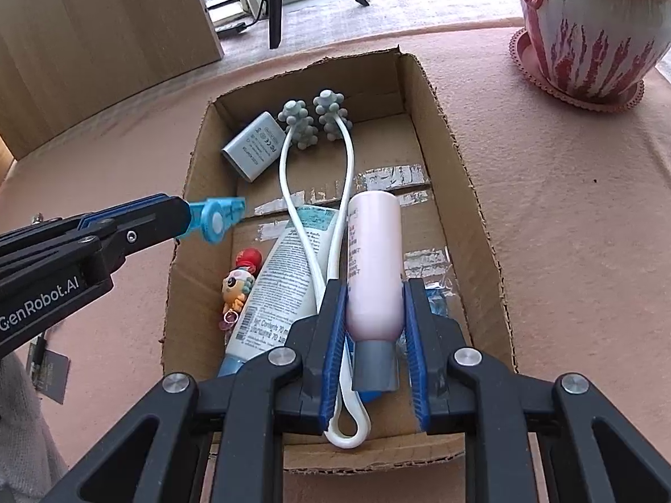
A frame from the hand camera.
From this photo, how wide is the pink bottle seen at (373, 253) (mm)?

~18 millimetres

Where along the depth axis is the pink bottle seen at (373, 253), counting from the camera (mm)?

~116 millimetres

